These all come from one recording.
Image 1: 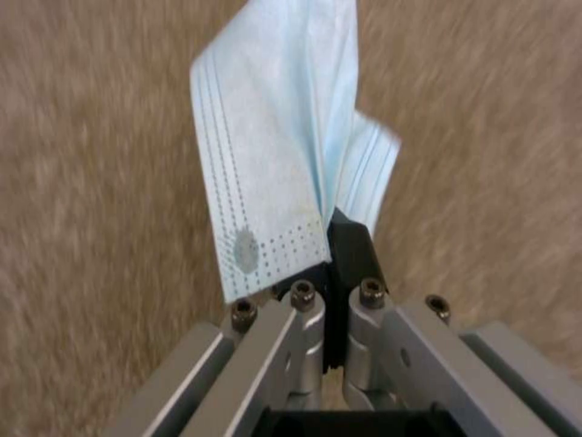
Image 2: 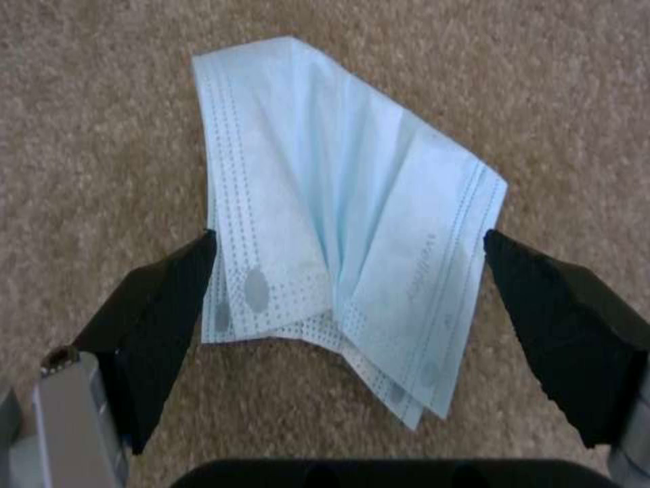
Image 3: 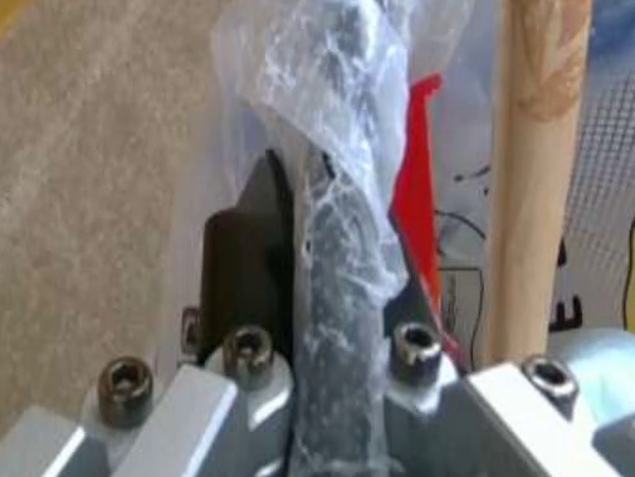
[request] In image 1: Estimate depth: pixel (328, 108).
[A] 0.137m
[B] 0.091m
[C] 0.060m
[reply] [A] 0.137m
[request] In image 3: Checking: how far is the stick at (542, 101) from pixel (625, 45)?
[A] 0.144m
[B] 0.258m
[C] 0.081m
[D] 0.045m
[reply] [C] 0.081m
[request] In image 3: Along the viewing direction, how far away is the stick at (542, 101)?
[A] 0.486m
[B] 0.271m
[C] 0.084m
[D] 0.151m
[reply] [D] 0.151m
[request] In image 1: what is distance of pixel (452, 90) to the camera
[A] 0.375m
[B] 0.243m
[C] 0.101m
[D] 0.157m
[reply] [D] 0.157m
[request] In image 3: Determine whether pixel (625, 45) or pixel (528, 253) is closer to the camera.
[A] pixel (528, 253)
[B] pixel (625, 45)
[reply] [A] pixel (528, 253)
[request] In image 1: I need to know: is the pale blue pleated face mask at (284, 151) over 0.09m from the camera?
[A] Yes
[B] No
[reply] [A] Yes
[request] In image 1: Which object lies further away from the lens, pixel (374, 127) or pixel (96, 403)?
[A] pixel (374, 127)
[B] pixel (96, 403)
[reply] [A] pixel (374, 127)
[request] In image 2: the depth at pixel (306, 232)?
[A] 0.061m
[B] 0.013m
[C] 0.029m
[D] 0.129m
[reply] [D] 0.129m
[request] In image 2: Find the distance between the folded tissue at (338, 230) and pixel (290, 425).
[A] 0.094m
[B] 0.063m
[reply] [B] 0.063m
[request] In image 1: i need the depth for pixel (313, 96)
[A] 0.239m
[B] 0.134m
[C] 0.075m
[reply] [B] 0.134m
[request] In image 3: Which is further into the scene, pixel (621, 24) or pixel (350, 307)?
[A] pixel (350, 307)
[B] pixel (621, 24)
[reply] [B] pixel (621, 24)
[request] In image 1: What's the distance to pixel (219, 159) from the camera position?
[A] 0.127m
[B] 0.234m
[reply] [A] 0.127m
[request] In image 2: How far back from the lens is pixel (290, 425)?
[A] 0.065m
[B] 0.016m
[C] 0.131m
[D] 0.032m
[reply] [C] 0.131m
